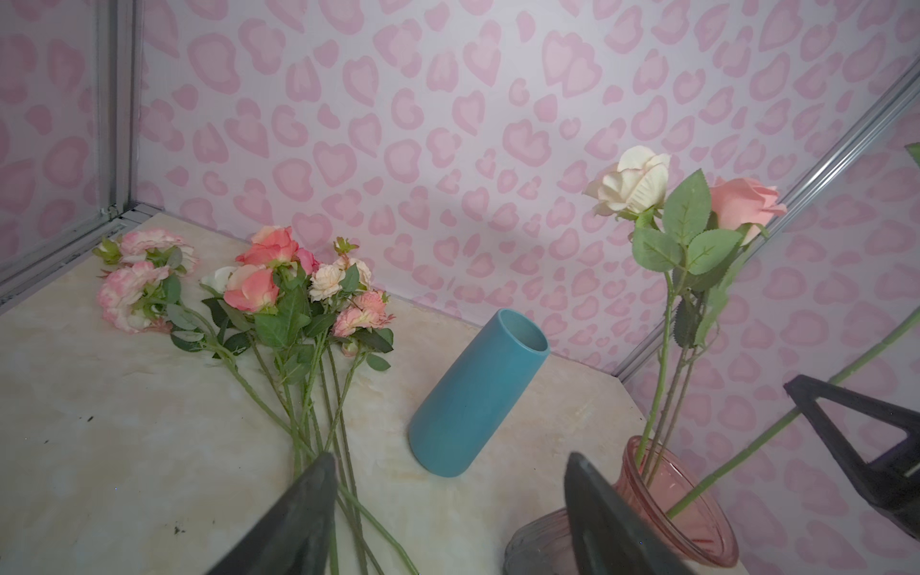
Please, the length of the blue vase (millimeters)? Answer in a sentence. It's about 218 mm long.
How broad is the blue vase (millimeters)? Tell me briefly. Something like 83 mm.
Is the bloom @ (630, 188) nearer the camera than the blue vase, or is it the reverse? Answer in a sentence. It looks like the bloom is nearer.
